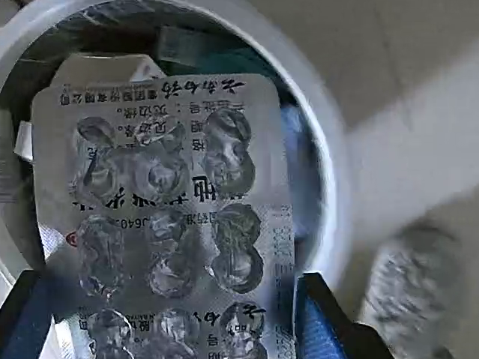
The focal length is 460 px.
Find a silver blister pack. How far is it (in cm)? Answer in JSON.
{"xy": [163, 191], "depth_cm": 11.6}
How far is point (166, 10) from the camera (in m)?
0.239
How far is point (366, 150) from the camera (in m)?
0.452
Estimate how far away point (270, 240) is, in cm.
11.6
